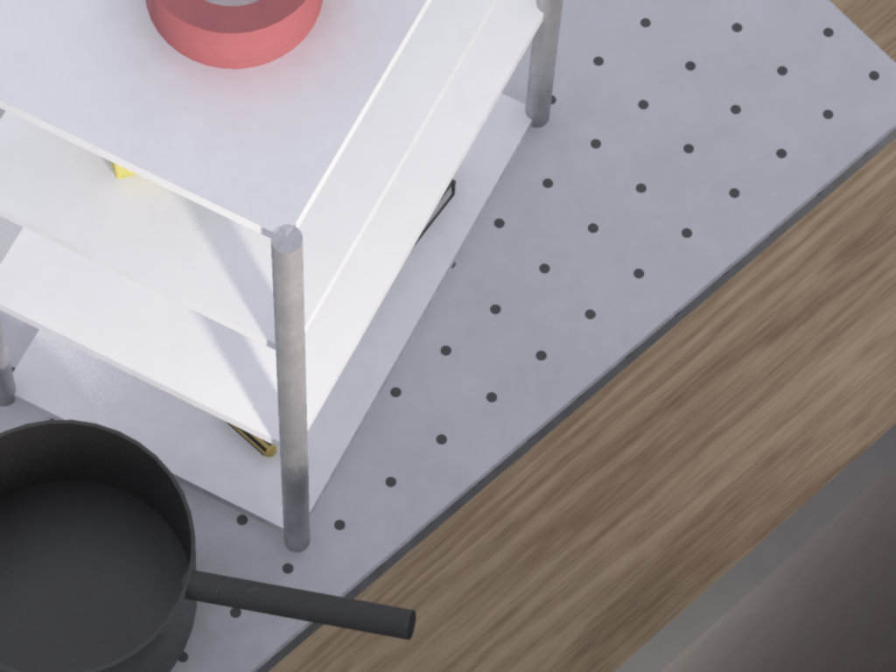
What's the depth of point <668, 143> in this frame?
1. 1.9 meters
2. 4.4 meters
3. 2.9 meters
3
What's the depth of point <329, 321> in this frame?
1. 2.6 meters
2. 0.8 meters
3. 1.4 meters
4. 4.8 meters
1
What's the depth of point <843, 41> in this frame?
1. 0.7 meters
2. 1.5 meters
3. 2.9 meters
3
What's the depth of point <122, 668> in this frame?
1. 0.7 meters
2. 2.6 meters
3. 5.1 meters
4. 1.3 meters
2
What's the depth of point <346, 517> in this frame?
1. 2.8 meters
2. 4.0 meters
1
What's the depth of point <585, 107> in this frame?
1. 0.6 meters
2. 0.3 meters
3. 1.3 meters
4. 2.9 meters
4
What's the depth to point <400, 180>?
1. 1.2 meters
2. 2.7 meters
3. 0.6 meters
2
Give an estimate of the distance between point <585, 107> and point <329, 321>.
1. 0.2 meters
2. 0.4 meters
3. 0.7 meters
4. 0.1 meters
2
